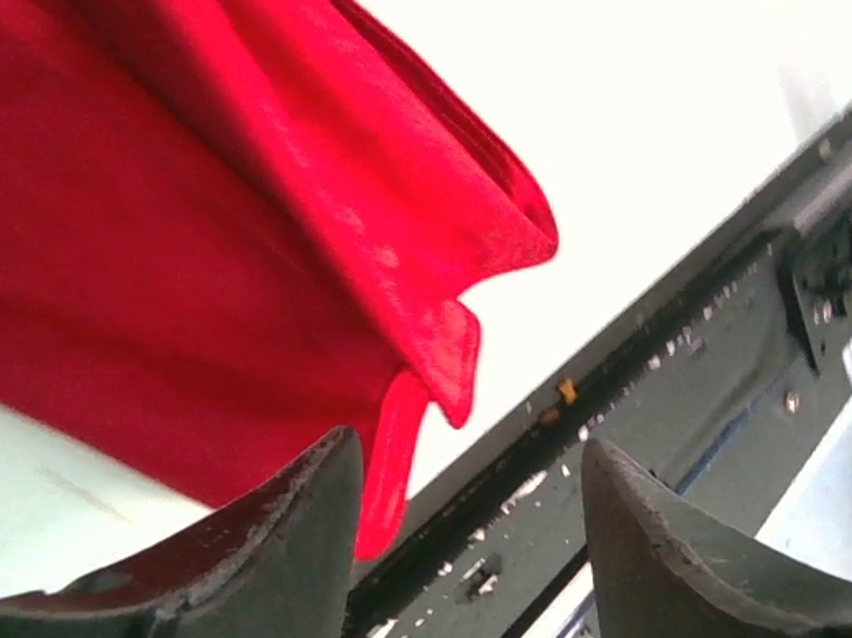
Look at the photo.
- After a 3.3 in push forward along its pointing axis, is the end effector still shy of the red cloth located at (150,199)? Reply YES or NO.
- NO.
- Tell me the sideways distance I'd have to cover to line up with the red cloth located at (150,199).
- 79 mm to the left.
